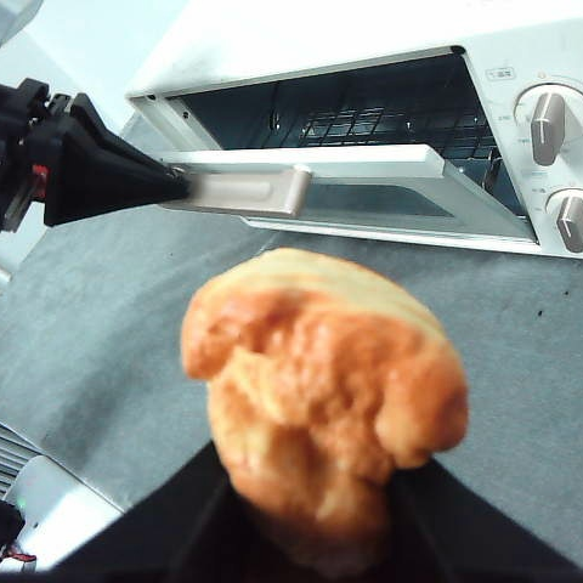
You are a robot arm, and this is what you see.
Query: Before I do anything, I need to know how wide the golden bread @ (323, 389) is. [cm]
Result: 4
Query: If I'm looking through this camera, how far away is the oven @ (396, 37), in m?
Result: 0.28
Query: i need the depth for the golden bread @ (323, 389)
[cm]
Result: 8
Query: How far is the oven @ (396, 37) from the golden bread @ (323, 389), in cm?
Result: 24
